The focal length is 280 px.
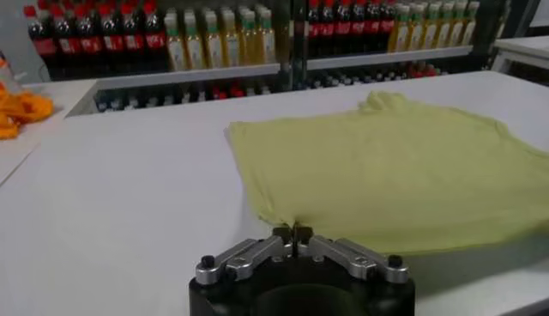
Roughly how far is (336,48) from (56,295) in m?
1.235

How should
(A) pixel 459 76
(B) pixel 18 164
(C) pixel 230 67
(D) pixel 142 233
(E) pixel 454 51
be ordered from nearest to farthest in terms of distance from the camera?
1. (D) pixel 142 233
2. (B) pixel 18 164
3. (A) pixel 459 76
4. (C) pixel 230 67
5. (E) pixel 454 51

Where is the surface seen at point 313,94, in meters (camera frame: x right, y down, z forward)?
(0.093, -0.158, 0.693)

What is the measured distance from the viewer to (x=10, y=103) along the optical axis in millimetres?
587

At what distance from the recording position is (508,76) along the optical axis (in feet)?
2.638

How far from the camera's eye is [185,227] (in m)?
0.358

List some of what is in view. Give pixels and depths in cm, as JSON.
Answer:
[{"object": "shirt", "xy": [395, 162], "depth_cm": 45.7}]

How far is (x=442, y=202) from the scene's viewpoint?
380 mm

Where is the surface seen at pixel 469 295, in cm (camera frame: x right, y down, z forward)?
(19.6, 13.8, 28.1)

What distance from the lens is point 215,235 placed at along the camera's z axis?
34.6 cm

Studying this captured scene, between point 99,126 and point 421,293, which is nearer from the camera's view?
point 421,293

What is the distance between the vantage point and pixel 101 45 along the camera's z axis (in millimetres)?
992

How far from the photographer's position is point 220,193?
1.339 ft

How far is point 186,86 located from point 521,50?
57.11 inches

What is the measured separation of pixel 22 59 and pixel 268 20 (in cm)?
94.3

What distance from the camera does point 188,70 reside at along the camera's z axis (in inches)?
43.48

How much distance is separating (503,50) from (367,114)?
42.81 inches
